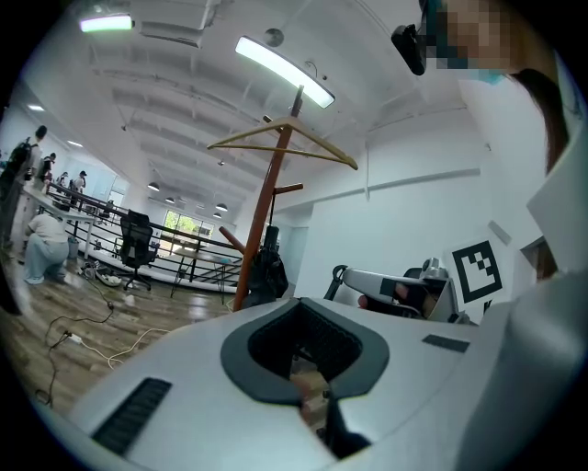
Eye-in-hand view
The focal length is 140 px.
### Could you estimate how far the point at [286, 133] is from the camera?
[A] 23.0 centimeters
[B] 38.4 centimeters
[B] 38.4 centimeters

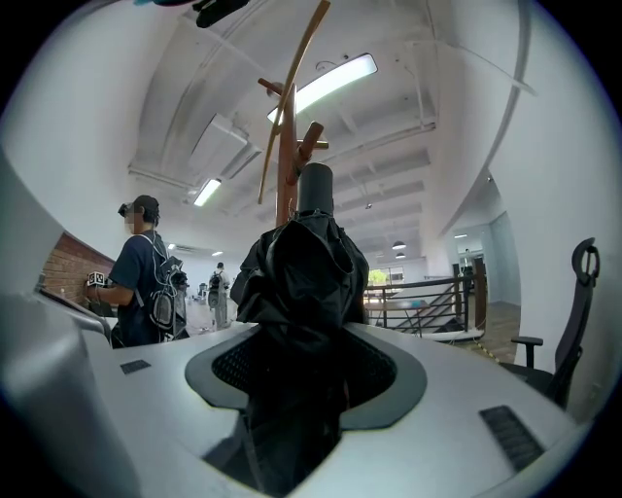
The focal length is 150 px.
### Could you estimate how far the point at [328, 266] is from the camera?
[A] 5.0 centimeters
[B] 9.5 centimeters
[B] 9.5 centimeters

